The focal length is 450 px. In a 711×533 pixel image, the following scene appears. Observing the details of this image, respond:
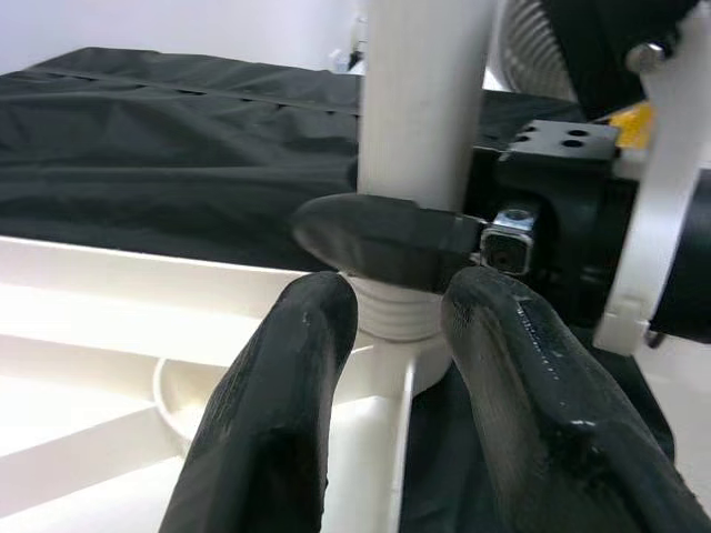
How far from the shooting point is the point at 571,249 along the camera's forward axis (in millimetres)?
115

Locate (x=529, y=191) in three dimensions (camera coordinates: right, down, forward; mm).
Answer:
(45, -20, 119)

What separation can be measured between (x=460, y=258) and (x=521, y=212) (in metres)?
0.019

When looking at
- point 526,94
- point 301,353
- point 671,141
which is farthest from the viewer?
point 526,94

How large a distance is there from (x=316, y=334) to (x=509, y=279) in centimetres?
3.8

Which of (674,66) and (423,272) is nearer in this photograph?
(674,66)

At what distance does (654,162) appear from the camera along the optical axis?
97 mm

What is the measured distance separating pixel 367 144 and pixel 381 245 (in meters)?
0.038

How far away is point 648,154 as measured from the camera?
0.314 feet

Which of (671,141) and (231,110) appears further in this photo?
(231,110)

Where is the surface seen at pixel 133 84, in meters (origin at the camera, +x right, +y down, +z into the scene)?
(-0.232, -0.185, 0.457)

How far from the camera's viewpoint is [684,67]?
0.085 meters

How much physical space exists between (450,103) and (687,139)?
0.061 m

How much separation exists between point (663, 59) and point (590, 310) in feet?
0.201

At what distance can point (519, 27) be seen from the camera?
18.69 inches

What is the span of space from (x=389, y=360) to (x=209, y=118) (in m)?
0.303

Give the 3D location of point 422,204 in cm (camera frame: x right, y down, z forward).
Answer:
(2.0, -2.0, 14.4)

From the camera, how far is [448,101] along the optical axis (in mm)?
132

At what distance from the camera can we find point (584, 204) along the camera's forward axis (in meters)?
0.111

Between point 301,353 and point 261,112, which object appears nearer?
point 301,353

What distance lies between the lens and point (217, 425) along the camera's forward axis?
0.060 m

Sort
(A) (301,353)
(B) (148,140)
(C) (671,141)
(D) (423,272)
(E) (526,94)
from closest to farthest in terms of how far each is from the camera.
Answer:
(A) (301,353) < (C) (671,141) < (D) (423,272) < (B) (148,140) < (E) (526,94)

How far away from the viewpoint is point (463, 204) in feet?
0.495
